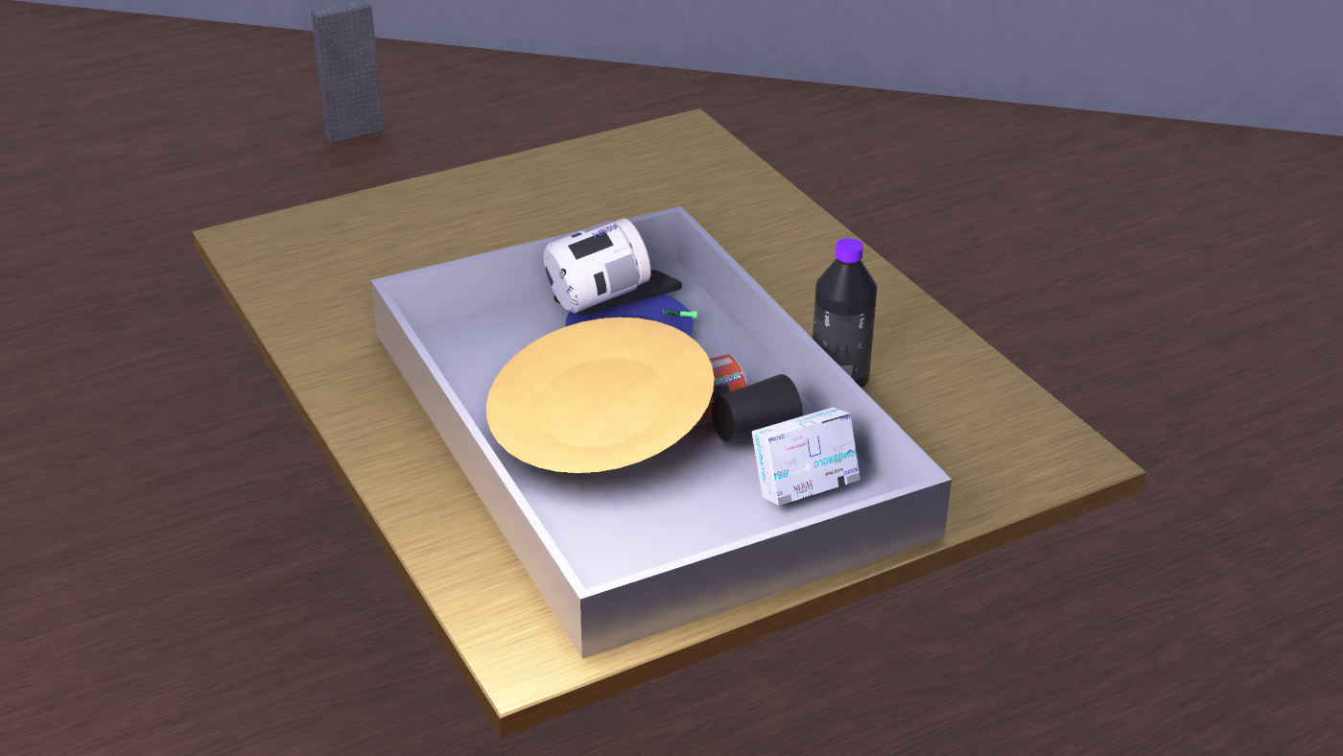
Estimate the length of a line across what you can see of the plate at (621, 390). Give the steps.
True span ~ 24.2 cm
Edges: (486, 415), (712, 374)
Span in the image = sqrt((712 - 486)**2 + (415 - 374)**2) = 230 px
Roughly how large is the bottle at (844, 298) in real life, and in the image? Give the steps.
True span ~ 14.6 cm
Edges: (839, 366), (850, 237)
Span in the image = sqrt((850 - 839)**2 + (366 - 237)**2) = 129 px
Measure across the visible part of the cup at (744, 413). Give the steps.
True span ~ 9.6 cm
Edges: (713, 425), (798, 395)
Span in the image = sqrt((798 - 713)**2 + (425 - 395)**2) = 90 px
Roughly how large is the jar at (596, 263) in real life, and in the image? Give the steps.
True span ~ 11.7 cm
Edges: (549, 282), (645, 245)
Span in the image = sqrt((645 - 549)**2 + (282 - 245)**2) = 103 px
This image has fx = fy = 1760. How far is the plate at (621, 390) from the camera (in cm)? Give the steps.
Depth = focal length * true span / span in the image = 1760 * 24.2 / 230 = 185.2 cm
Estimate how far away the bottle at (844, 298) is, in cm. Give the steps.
Depth = focal length * true span / span in the image = 1760 * 14.6 / 129 = 199.2 cm
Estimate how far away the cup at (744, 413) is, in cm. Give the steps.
Depth = focal length * true span / span in the image = 1760 * 9.6 / 90 = 187.7 cm
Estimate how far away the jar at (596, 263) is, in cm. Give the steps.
Depth = focal length * true span / span in the image = 1760 * 11.7 / 103 = 199.9 cm
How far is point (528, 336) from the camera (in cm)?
206.5
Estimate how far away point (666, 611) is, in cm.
165.0
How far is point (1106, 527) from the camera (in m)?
3.09
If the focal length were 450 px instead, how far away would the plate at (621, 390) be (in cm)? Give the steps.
Depth = focal length * true span / span in the image = 450 * 24.2 / 230 = 47.3 cm
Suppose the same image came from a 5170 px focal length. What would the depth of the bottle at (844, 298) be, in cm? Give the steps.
Depth = focal length * true span / span in the image = 5170 * 14.6 / 129 = 585.1 cm
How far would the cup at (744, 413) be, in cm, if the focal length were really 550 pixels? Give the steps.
Depth = focal length * true span / span in the image = 550 * 9.6 / 90 = 58.7 cm
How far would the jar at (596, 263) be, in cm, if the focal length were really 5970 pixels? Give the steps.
Depth = focal length * true span / span in the image = 5970 * 11.7 / 103 = 678.1 cm
